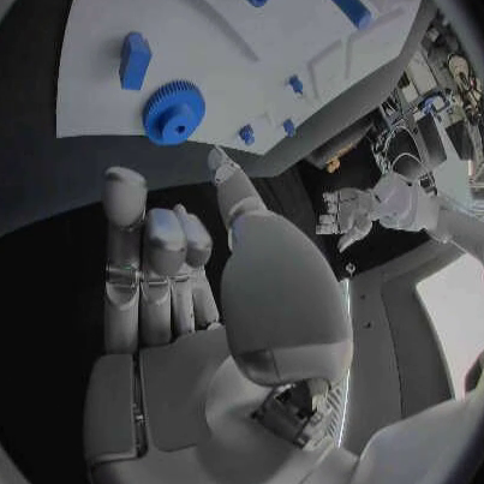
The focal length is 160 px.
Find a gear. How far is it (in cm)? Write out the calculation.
Position in the image: (173, 112)
Endpoints: (174, 82), (174, 144)
Size in the image = 144 - 82 = 62 px
Actual size ≈ 4.7 cm
Distance from the camera = focal length · actual size / size in the image = 160 · 4.7 / 62 = 12.1 cm
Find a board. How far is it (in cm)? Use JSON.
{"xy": [226, 53], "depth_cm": 10.4}
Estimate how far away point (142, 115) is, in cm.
12.1
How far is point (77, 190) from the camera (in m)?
0.150
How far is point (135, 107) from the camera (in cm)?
11.1
